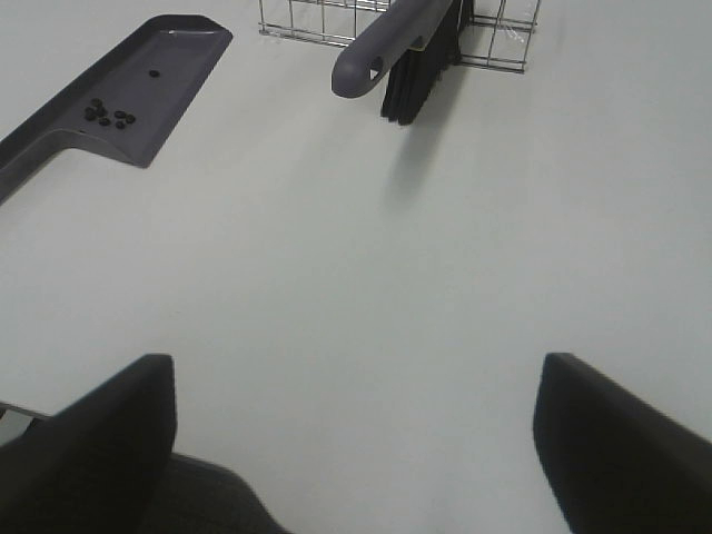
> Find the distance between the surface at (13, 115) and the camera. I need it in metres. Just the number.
0.551
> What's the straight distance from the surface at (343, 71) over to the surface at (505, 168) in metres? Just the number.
0.194
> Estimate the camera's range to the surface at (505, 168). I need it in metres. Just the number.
0.502
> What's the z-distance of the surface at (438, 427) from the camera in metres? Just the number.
0.356
